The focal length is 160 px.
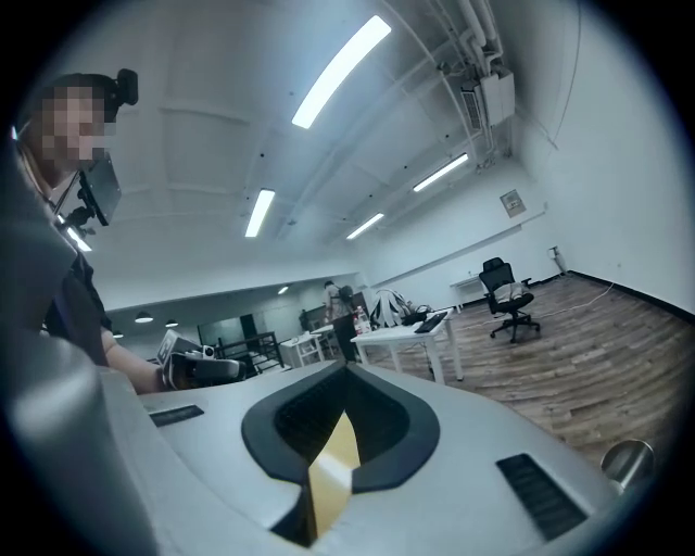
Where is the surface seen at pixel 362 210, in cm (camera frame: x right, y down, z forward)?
(48.0, -187.7, 441.0)

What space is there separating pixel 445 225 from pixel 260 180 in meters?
4.751

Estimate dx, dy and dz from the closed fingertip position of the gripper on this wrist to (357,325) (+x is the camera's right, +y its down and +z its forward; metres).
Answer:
(0.145, 0.481, 1.633)

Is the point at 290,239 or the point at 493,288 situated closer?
the point at 493,288

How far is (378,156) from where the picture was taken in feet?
9.252

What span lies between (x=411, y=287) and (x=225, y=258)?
5549mm

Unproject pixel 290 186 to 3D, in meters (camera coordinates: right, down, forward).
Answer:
(-1.156, -1.911, 3.107)

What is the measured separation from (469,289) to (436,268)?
113.6 centimetres

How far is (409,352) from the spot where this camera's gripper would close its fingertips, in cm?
313.3

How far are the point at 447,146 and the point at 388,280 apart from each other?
14.374ft

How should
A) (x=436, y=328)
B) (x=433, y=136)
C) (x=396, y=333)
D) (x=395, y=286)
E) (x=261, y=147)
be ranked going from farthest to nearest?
1. (x=395, y=286)
2. (x=433, y=136)
3. (x=261, y=147)
4. (x=396, y=333)
5. (x=436, y=328)

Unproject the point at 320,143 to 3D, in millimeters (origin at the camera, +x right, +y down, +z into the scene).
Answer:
(-415, -2275, 2334)

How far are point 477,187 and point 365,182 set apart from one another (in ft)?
9.914

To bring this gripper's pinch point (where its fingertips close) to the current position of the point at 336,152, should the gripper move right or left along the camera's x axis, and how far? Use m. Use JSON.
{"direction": "left", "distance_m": 0.149}

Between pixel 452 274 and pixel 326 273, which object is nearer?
pixel 452 274

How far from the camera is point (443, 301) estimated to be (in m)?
4.456

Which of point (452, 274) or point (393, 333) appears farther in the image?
point (452, 274)

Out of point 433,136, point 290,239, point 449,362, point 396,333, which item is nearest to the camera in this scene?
point 396,333

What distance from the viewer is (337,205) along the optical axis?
4.126 meters

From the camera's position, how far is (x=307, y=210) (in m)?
3.936

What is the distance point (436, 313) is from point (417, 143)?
329.1cm

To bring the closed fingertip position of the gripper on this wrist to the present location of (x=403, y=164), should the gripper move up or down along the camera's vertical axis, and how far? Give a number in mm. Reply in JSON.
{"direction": "up", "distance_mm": 2569}

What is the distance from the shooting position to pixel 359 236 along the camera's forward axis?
254.82 inches

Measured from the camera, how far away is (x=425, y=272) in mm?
4787

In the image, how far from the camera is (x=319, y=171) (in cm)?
273.5

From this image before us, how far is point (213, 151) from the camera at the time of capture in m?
1.787

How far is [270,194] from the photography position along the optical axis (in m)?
2.120
